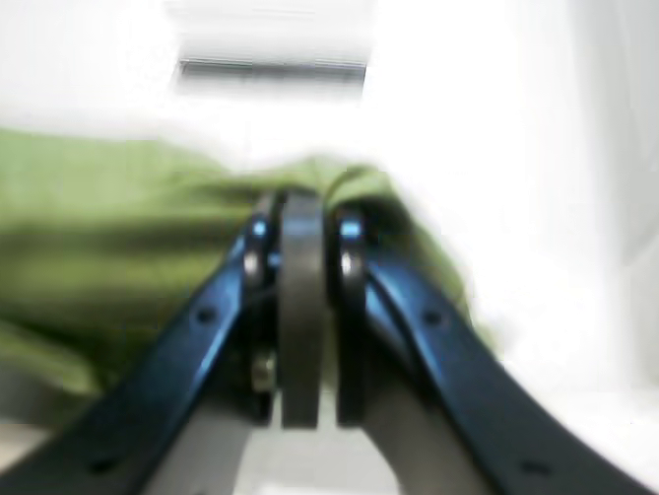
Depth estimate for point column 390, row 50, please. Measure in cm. It's roughly 53.8 cm from the lens.
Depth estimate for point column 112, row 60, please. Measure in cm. I'd say 57.2 cm.
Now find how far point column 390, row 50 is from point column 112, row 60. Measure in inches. Best guess: 11.4 in.
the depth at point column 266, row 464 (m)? The camera is 0.397 m from point column 266, row 464.
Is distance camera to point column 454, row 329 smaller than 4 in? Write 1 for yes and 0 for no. 1
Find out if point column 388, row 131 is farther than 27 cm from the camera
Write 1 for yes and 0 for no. 1
